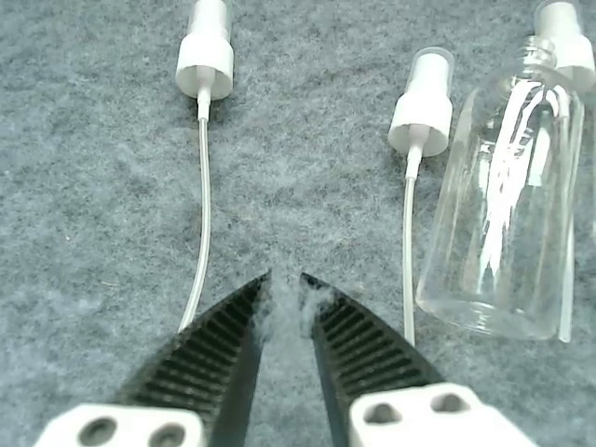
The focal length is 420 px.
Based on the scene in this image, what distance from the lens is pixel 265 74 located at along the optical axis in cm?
19.2

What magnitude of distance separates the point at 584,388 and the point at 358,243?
3.72 inches

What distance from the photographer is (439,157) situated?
0.178 meters

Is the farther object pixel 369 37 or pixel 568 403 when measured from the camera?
pixel 369 37

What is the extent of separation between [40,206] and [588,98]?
0.238 metres

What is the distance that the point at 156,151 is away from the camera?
0.588 feet

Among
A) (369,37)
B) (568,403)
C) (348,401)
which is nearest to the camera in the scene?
(348,401)

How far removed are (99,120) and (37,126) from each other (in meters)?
0.027

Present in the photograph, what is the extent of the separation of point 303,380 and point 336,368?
60 millimetres

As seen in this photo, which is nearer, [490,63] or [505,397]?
[505,397]

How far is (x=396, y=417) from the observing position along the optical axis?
0.247 ft

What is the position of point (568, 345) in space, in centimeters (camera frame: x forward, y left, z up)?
(15.3, -9.9, -4.5)

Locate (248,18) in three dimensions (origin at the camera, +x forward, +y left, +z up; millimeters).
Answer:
(203, 24, 98)

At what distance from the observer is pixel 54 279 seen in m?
0.161

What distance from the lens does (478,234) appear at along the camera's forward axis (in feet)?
0.477

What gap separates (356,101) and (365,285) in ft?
0.269

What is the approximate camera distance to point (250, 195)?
17.3 cm

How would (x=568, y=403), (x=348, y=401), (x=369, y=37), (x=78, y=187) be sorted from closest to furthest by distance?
1. (x=348, y=401)
2. (x=568, y=403)
3. (x=78, y=187)
4. (x=369, y=37)

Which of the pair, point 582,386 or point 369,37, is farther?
point 369,37

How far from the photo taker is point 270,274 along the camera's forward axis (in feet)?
0.530

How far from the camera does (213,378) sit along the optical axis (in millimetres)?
91

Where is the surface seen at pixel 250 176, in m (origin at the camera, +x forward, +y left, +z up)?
(0.175, 0.020, 0.019)

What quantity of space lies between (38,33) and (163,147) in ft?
0.299
